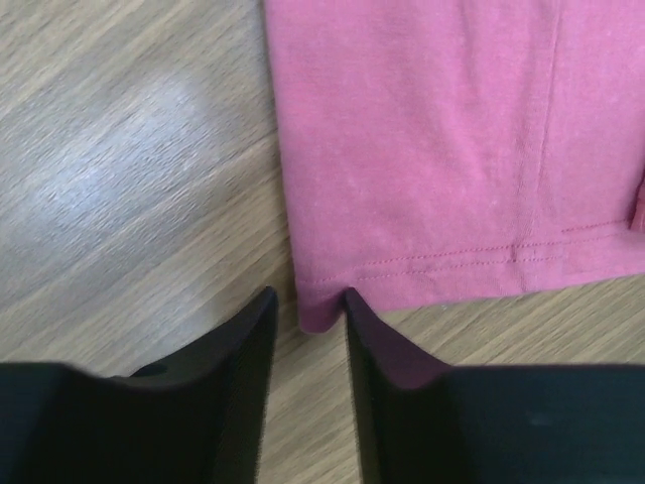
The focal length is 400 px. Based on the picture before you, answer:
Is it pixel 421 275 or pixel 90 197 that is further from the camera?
pixel 421 275

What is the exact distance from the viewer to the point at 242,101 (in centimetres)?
12.9

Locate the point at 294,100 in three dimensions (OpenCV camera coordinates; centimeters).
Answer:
(-1.0, -4.8, 12.8)

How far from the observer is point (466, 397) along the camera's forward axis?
0.032 metres

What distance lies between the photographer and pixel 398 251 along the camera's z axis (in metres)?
0.153

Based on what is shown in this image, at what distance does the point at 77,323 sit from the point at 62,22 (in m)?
0.098

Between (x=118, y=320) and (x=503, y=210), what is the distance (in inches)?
6.07

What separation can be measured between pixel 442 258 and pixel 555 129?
0.066 m

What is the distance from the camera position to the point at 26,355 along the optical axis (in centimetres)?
14.3

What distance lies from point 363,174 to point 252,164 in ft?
0.128

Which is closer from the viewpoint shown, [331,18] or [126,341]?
[331,18]

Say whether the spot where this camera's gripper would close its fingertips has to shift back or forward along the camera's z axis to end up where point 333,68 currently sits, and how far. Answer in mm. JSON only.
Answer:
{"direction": "back", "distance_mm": 21}

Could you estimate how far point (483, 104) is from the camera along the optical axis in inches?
5.61

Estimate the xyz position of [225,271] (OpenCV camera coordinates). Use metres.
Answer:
(-0.037, 0.009, 0.146)

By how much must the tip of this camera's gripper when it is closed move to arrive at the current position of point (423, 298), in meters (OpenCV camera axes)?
(0.046, 0.002, 0.011)

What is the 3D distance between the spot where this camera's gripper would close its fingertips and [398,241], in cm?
4.0

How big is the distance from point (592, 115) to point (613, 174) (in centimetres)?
2.9

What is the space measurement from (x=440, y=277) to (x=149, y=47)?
131 mm

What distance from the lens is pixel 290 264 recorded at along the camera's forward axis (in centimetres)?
15.0

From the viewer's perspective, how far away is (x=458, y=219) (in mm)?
155

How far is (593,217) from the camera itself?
168mm

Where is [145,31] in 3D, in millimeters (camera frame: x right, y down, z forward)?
(-54, -65, 118)

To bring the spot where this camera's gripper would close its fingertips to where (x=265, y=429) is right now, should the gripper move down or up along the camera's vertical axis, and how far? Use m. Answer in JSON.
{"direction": "down", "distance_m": 0.061}

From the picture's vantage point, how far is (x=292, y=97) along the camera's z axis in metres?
0.128
